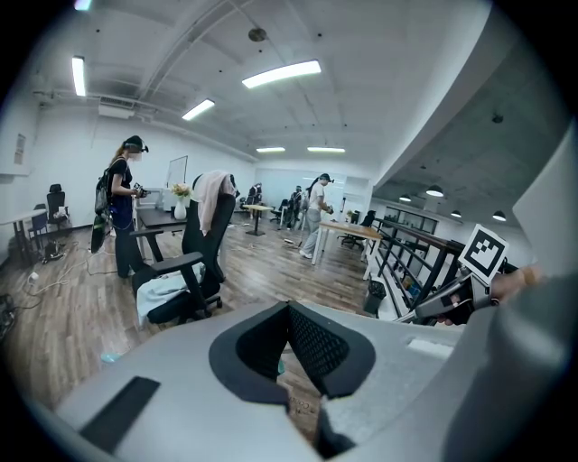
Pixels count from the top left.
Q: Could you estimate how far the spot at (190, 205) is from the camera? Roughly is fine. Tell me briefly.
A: Looks like 0.9 m.
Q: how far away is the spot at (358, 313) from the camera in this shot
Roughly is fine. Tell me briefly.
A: About 1.3 m from the camera.
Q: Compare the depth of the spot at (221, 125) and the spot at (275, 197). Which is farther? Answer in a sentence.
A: My answer is the spot at (275, 197).
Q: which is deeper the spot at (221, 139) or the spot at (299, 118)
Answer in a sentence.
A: The spot at (221, 139) is further away.
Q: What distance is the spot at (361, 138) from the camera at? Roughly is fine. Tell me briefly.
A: 3.7 m or so.
